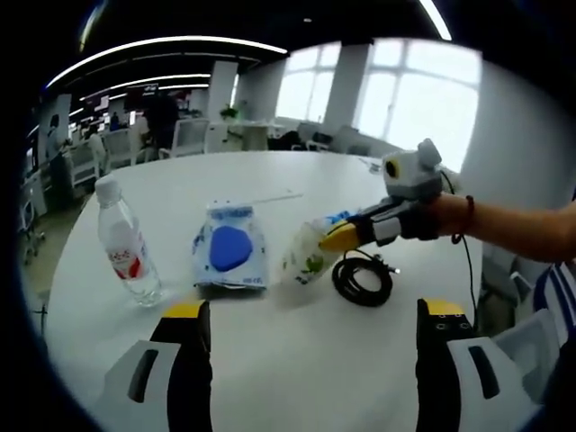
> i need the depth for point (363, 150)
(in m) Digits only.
2.58
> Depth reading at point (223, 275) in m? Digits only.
0.26
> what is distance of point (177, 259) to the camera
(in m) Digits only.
0.27
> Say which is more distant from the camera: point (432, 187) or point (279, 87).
point (279, 87)
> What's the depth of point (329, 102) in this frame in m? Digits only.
2.82
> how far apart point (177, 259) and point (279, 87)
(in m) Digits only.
4.83
